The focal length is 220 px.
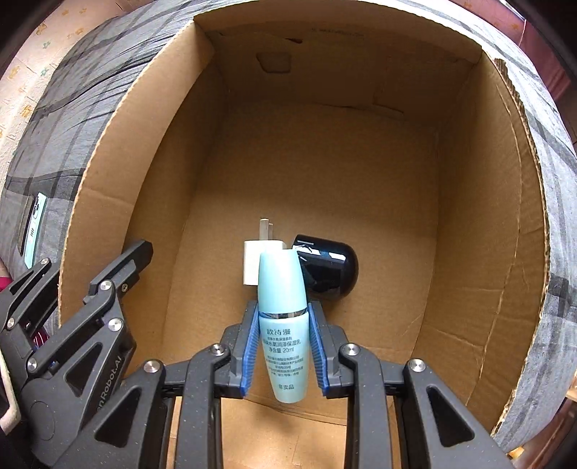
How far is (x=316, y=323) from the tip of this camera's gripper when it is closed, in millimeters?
31

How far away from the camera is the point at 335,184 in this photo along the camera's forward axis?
16.6 cm

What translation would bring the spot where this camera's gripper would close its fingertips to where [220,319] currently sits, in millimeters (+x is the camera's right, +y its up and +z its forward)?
(-52, -19, 39)

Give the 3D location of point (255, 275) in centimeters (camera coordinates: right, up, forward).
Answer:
(-1.8, -1.6, 14.0)

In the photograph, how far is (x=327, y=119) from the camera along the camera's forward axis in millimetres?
174

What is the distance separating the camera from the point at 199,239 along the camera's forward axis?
178 millimetres

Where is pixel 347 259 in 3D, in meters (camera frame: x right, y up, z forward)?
(0.036, -0.005, 0.124)

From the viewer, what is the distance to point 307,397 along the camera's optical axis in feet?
0.496

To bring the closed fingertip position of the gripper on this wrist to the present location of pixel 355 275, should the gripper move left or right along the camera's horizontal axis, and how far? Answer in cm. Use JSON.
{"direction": "right", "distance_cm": 4.1}

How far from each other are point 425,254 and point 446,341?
0.072 m

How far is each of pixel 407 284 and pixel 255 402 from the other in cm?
15.7

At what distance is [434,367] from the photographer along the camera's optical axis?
4.15 inches

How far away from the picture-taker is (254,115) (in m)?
0.184

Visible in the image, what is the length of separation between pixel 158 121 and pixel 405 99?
19.4 centimetres

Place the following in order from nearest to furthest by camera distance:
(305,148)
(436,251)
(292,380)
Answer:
(292,380), (436,251), (305,148)

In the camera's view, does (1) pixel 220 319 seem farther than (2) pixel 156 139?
Yes

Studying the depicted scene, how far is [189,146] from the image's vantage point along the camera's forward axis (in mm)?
154

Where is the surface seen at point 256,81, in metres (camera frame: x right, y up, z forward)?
(-0.026, 0.159, 0.163)

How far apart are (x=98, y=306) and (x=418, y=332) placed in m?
0.209

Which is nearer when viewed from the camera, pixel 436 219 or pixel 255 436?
pixel 255 436

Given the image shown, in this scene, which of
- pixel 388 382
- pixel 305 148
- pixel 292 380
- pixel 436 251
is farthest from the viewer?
pixel 305 148

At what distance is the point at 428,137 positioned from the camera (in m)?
0.157

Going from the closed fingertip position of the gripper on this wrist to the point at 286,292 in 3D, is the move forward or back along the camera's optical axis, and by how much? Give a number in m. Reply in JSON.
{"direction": "back", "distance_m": 0.023}

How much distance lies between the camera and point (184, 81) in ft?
0.365

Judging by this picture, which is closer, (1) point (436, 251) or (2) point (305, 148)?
(1) point (436, 251)

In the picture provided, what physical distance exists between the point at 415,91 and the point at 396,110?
0.033m

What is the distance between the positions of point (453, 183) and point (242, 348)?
0.587 ft
